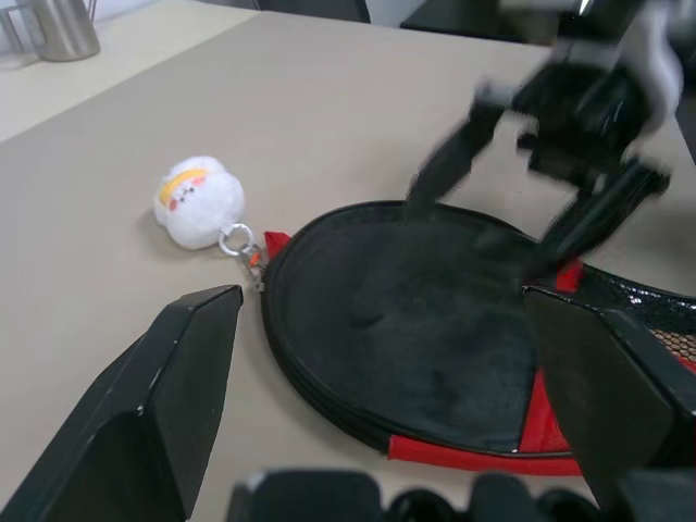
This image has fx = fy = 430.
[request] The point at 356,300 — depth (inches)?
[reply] 9.6 in.
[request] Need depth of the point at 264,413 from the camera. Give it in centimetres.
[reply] 20.4 cm.
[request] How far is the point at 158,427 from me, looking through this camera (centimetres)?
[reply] 6.1 cm.
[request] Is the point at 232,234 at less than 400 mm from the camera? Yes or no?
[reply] Yes.
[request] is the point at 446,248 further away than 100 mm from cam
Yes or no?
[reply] Yes.
